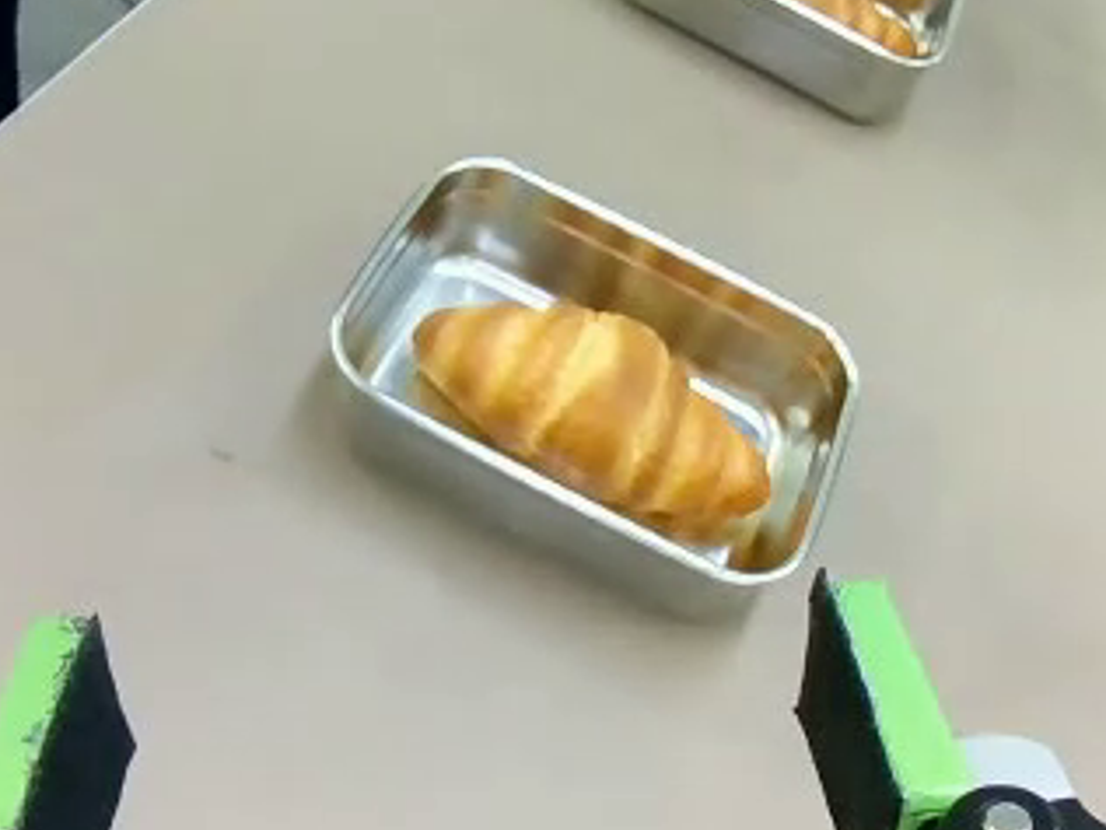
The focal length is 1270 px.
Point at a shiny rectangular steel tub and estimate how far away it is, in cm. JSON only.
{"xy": [491, 236], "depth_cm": 50.7}
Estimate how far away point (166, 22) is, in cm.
58.9
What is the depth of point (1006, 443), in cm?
53.4
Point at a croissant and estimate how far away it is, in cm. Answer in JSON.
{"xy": [568, 386], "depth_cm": 45.7}
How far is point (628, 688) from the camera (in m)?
0.431
